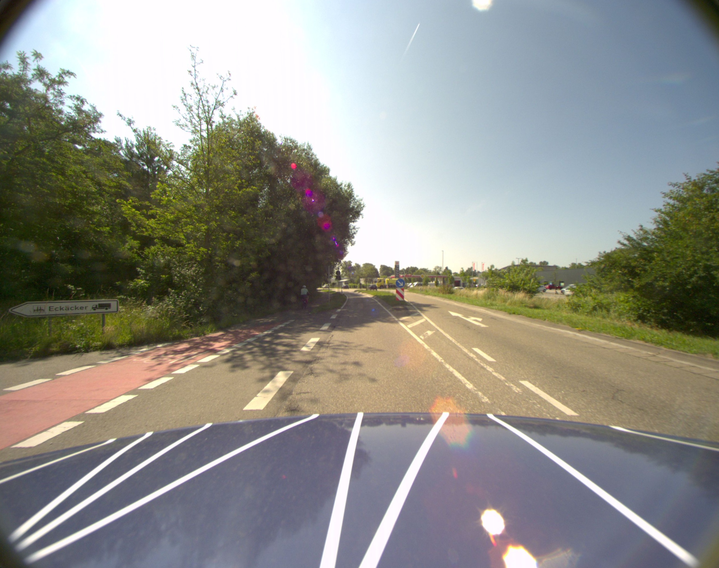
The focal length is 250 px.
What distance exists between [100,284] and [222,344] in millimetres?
10515

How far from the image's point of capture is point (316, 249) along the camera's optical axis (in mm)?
23354

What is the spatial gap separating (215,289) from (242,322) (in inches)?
78.4

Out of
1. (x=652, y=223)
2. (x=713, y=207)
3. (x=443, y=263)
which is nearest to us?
(x=713, y=207)

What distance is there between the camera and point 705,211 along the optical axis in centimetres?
662

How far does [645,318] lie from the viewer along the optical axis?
8874mm

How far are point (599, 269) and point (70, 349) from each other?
15206mm

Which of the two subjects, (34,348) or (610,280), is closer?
(34,348)

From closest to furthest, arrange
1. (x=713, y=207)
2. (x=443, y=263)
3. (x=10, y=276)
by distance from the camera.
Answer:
(x=713, y=207) < (x=10, y=276) < (x=443, y=263)

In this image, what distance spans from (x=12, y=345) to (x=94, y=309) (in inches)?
63.4

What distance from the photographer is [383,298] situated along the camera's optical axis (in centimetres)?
2525

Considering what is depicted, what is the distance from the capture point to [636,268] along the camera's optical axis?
730 centimetres

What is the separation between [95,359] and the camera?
6.32 meters

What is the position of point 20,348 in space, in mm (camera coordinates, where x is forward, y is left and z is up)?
(6019, 8118, -1472)

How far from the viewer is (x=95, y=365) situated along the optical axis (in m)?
5.77

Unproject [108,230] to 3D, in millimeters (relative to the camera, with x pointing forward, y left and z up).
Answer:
(14995, 15007, 3371)

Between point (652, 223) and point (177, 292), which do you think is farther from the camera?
point (177, 292)

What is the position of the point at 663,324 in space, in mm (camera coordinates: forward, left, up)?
(8368, -10046, -1241)

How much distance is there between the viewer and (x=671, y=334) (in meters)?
7.56

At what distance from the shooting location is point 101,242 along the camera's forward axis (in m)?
13.8

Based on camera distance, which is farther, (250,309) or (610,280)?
(250,309)

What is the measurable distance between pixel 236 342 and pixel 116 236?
1306cm

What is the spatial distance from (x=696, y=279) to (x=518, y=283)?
1678 cm
